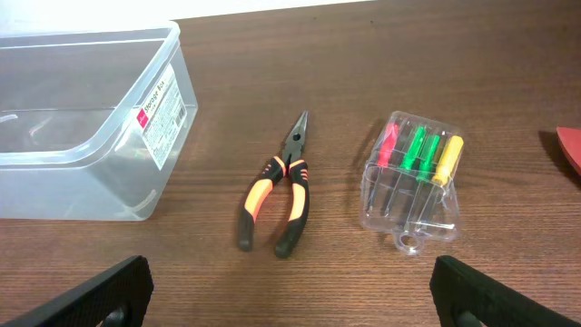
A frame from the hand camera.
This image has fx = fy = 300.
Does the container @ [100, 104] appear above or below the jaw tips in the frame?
above
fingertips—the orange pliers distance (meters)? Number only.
0.188
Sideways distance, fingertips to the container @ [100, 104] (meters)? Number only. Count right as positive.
-0.247
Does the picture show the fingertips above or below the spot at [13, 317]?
above
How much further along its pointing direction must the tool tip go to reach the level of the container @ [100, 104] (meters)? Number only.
0.304
